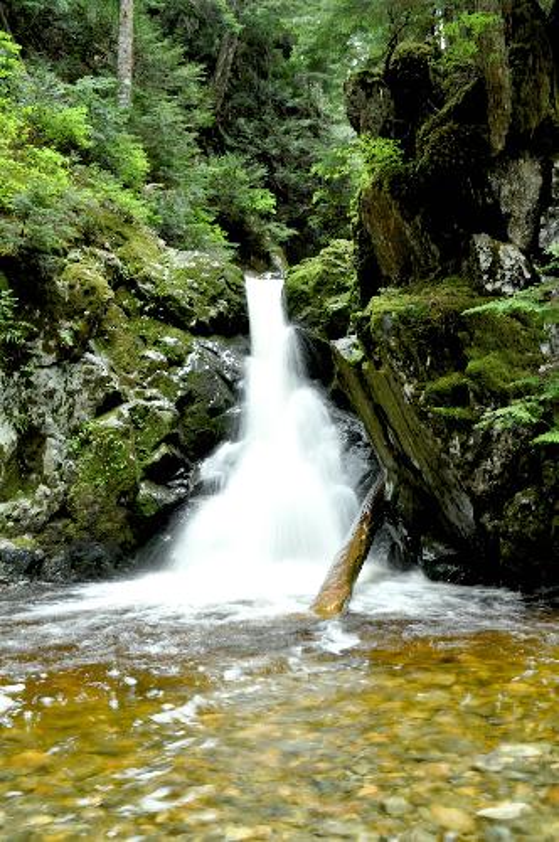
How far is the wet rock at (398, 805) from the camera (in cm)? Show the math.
Opposite edges: (381, 805), (410, 805)
True size ~ 12.3 cm
Size in pixels = 410 - 381 = 29 px
Focal length ~ 660 px
Depth = focal length * true size / size in pixels = 660 * 12.3 / 29 = 279.9 cm
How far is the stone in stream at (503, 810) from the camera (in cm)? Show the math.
Opposite edges: (477, 811), (529, 811)
True size ~ 21.1 cm
Size in pixels = 529 - 477 = 52 px
Depth = focal length * true size / size in pixels = 660 * 21.1 / 52 = 267.8 cm
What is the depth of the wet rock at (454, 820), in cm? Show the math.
Opposite edges: (430, 814), (473, 824)
True size ~ 17.7 cm
Size in pixels = sqrt((473 - 430)**2 + (824 - 814)**2) = 44 px
Depth = focal length * true size / size in pixels = 660 * 17.7 / 44 = 265.5 cm
